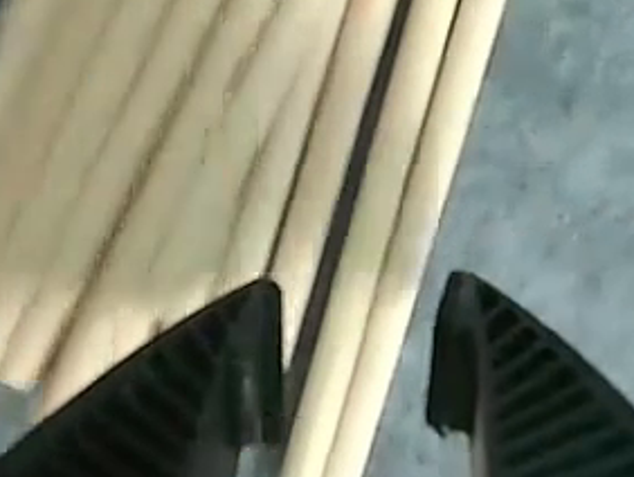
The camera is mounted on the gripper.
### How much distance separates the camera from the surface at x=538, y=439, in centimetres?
~10.1 centimetres

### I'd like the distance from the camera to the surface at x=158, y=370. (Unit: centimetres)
~11.4 centimetres

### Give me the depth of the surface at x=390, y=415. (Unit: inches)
~6.6 inches

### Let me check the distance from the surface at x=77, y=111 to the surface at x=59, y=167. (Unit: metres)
~0.009 metres

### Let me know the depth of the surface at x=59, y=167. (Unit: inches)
~6.1 inches

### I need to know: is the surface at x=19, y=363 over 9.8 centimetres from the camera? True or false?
True

